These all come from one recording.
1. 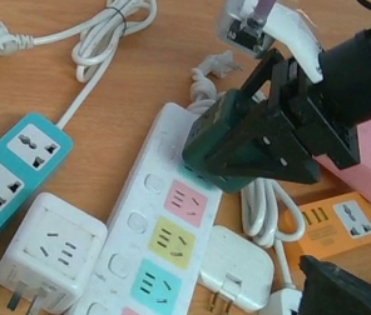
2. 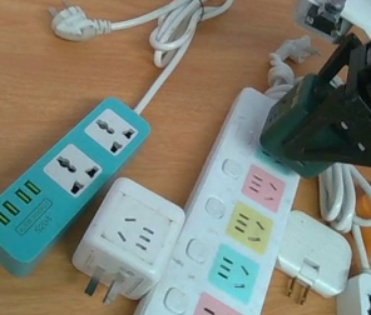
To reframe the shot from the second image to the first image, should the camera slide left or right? Right.
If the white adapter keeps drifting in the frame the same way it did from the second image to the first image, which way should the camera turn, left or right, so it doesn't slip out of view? Left.
